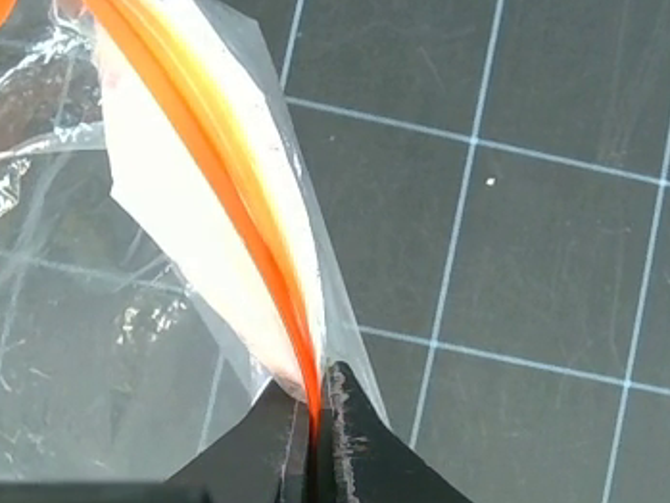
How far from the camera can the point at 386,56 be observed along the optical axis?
403 millimetres

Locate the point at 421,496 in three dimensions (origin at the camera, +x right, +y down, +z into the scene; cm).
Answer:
(1.0, 2.7, 8.2)

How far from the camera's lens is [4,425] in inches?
14.78

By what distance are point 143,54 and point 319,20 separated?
290 mm

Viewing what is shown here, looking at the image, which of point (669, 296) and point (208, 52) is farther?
point (669, 296)

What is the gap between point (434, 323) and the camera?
38.8 centimetres

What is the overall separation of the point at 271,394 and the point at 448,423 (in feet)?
0.92

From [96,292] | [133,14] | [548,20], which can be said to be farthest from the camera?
[548,20]

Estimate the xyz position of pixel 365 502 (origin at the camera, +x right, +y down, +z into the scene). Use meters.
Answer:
(0.003, 0.027, 0.079)

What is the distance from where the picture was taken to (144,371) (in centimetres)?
37.7

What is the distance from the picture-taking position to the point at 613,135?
40.6 cm

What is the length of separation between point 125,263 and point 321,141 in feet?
0.39

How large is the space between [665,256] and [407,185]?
14.2 centimetres

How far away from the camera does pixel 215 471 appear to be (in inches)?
3.46

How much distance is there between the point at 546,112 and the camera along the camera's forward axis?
405mm

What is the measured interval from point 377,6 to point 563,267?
0.17 metres

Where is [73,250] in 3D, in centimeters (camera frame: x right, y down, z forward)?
(-13.4, 0.0, 38.5)

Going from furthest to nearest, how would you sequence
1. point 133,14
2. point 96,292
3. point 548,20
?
1. point 548,20
2. point 96,292
3. point 133,14

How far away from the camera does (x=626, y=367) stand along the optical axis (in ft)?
1.28

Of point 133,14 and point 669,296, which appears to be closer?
point 133,14

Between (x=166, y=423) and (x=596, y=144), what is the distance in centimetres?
26.8

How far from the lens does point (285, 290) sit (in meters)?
0.12
